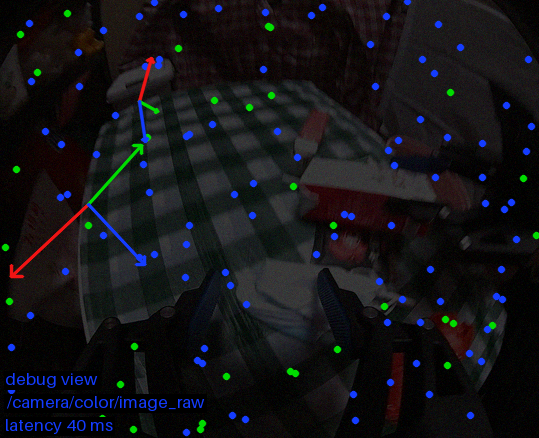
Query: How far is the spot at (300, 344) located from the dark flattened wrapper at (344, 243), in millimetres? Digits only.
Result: 99
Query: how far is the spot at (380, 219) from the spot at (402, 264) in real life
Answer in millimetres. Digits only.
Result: 68
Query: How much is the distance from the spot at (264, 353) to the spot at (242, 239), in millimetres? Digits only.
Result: 98
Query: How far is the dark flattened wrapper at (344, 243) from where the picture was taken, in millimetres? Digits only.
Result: 184
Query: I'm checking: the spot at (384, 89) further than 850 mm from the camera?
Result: no
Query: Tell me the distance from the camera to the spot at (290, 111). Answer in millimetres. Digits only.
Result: 320
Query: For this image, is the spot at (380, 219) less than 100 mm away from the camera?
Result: no
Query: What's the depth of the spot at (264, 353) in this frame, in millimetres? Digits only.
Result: 129
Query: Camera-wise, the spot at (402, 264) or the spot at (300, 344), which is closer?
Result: spot at (300, 344)
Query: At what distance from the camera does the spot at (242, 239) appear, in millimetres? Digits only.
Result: 181
